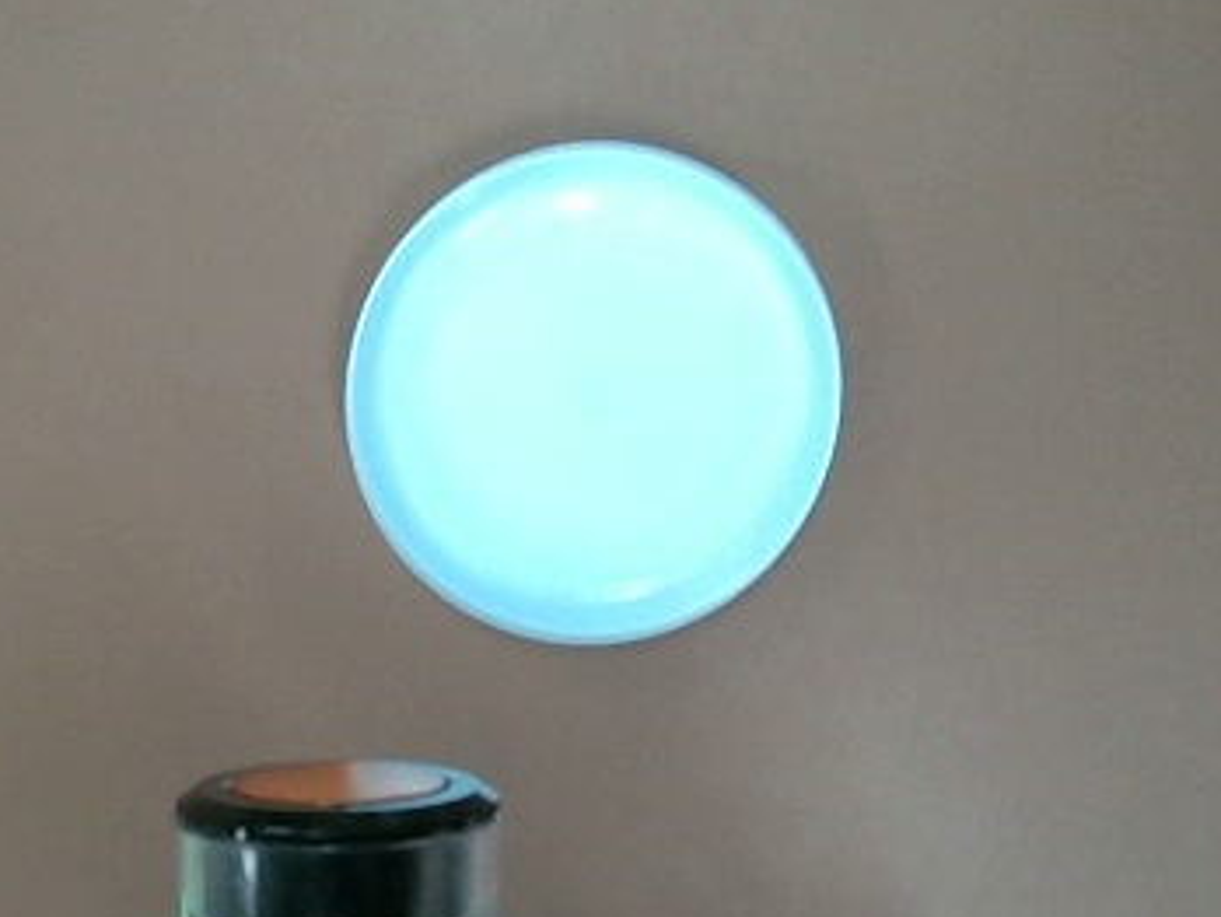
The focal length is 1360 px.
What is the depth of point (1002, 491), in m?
0.53
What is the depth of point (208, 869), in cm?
14.0
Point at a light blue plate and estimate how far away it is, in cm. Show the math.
Location: (596, 348)
Endpoints: (593, 145), (593, 642)
Size in the image = 642 - 145 = 497 px
Physical size ≈ 18.9 cm
Distance = focal length * physical size / size in the image = 1360 * 18.9 / 497 = 51.7 cm
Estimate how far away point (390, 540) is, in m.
0.55
